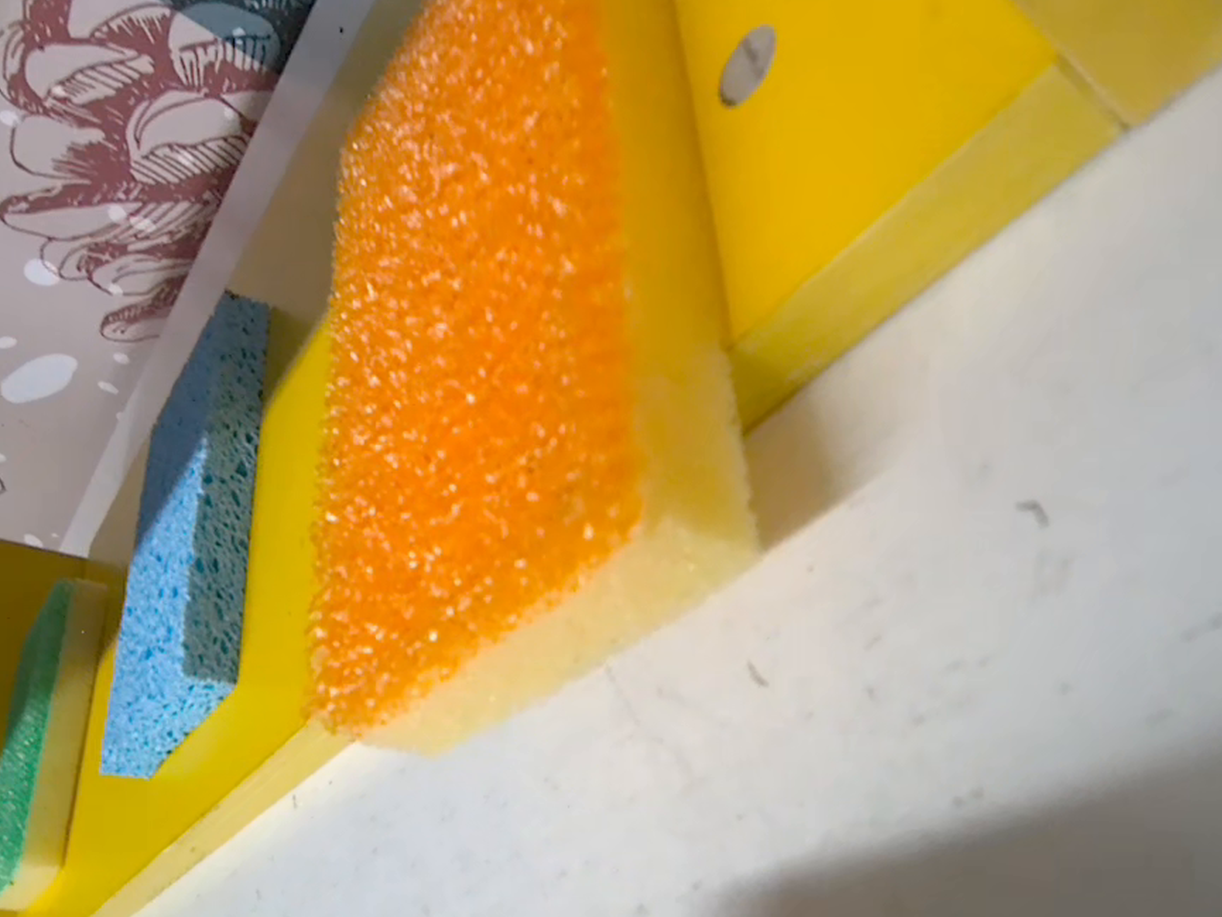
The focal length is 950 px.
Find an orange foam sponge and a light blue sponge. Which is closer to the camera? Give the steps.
Orange foam sponge: pixel (531, 459), depth ≈ 10.5 cm
Light blue sponge: pixel (182, 601), depth ≈ 23.9 cm
Depths: 10.5 < 23.9
Closer: orange foam sponge
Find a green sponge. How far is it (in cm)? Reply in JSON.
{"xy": [41, 760], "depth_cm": 37.3}
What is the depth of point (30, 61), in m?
0.460
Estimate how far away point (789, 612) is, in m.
0.112
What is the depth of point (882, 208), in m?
0.097
